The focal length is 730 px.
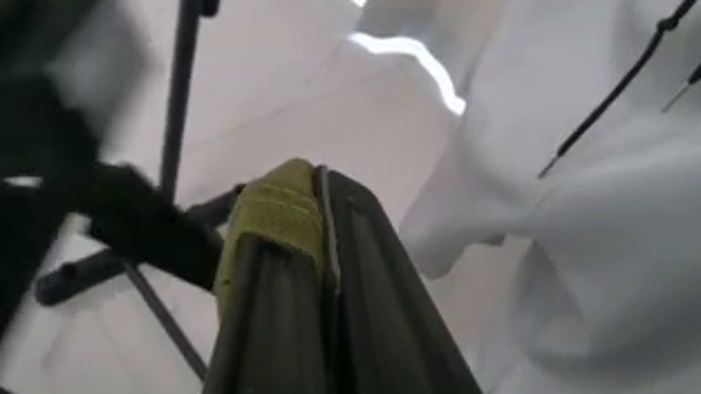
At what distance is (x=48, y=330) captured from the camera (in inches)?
38.00

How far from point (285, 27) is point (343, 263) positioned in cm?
142.5

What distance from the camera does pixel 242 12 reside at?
147.9 centimetres

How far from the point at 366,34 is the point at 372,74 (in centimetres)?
10.4

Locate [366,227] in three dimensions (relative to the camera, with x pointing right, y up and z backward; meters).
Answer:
(0.002, -0.005, -0.119)

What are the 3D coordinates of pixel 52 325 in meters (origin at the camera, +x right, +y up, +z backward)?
(-0.418, -0.180, -0.972)

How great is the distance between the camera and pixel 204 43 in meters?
1.396

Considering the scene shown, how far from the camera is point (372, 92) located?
1438 mm

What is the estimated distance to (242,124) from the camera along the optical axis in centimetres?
129.7

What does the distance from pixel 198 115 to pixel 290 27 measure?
1.066 ft

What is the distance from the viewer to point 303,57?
1.443 metres

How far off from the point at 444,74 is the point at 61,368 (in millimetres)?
933

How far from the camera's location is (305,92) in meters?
1.389

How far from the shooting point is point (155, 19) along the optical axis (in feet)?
4.600

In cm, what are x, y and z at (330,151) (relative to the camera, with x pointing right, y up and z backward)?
(-4.0, 8.4, -131.8)

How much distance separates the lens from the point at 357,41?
4.967 feet
